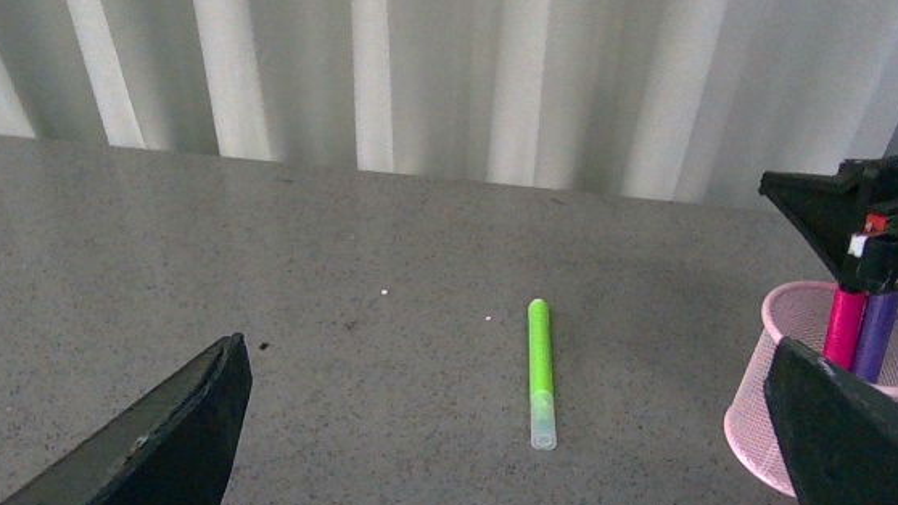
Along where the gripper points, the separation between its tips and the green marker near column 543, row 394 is 233 mm.
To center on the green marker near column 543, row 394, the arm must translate right.
